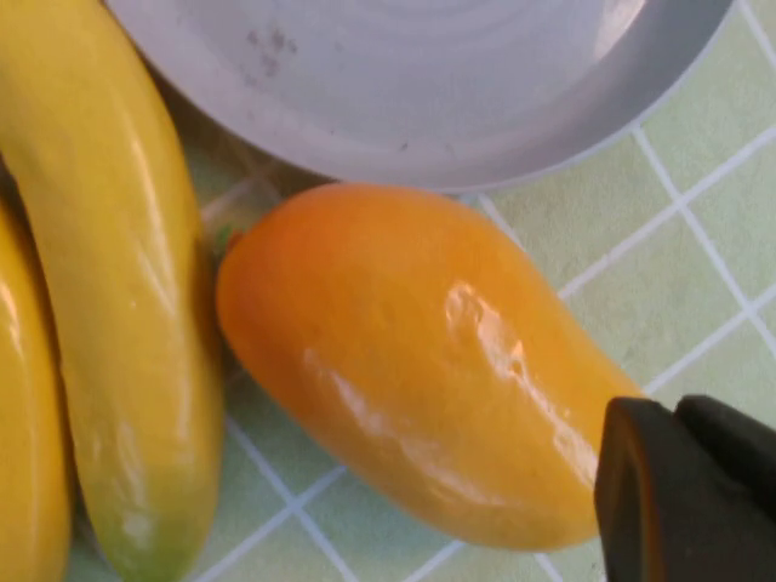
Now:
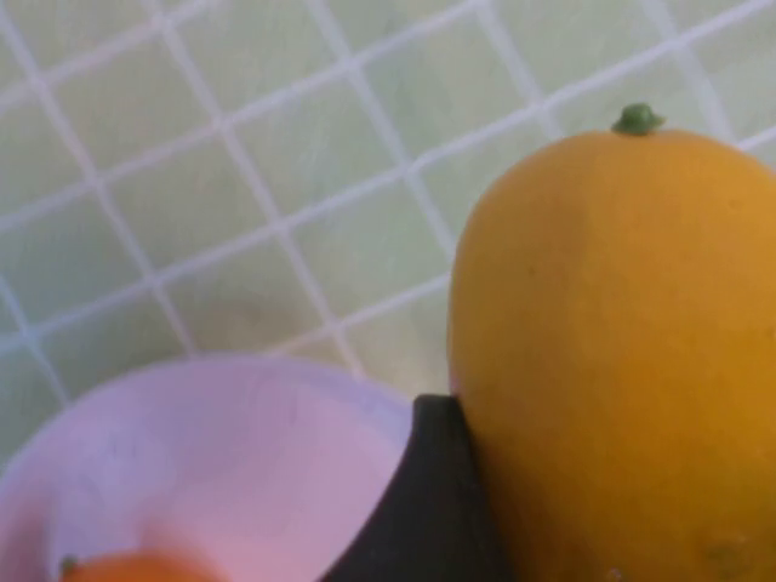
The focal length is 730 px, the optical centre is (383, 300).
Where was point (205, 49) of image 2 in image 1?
out of view
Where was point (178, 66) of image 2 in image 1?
out of view
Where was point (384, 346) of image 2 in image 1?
out of view
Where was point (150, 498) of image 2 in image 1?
out of view
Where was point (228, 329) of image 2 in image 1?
out of view
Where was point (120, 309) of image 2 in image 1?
out of view
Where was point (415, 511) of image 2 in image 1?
on the gripper
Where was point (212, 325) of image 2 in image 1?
out of view
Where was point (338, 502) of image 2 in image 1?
out of view
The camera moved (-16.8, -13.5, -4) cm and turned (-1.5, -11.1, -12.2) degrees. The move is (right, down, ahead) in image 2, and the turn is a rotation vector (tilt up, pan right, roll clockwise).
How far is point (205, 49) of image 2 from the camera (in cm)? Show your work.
Match in image 1: out of view, so can't triangulate
Depth ≈ 24.2 cm
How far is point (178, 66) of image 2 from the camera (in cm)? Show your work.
Match in image 1: out of view, so can't triangulate
Depth ≈ 24.3 cm
